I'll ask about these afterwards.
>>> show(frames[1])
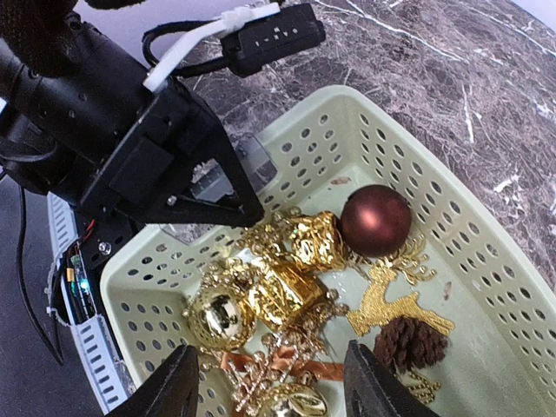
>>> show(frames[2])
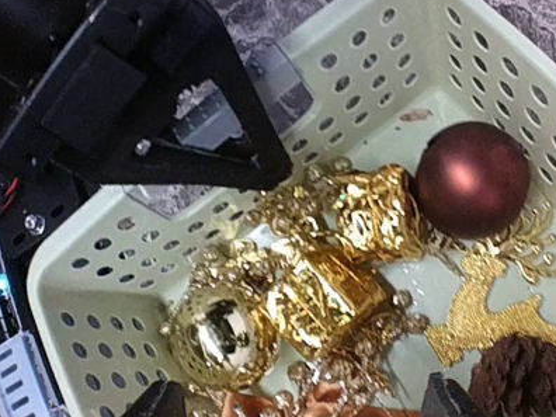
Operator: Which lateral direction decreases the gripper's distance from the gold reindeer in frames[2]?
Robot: Right.
